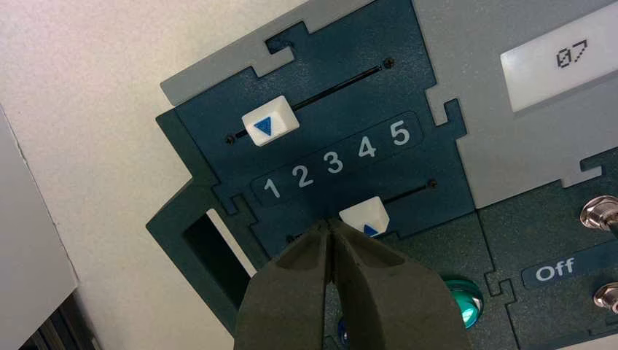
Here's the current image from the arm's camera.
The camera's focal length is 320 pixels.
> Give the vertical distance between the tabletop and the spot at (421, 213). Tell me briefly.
It's 8.7 cm up.
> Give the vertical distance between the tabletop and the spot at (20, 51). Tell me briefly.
Its height is 0.0 cm.
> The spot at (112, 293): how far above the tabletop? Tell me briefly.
It's 0.0 cm up.
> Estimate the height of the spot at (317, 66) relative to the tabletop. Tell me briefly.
It's 8.7 cm up.
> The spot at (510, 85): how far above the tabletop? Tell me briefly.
Its height is 8.6 cm.
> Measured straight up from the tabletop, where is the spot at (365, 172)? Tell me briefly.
It's 8.7 cm up.
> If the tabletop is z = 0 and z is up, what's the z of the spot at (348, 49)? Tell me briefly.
Its height is 8.7 cm.
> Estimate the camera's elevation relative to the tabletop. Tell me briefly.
The camera is at 21.6 cm.
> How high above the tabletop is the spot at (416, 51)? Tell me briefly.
Its height is 8.7 cm.
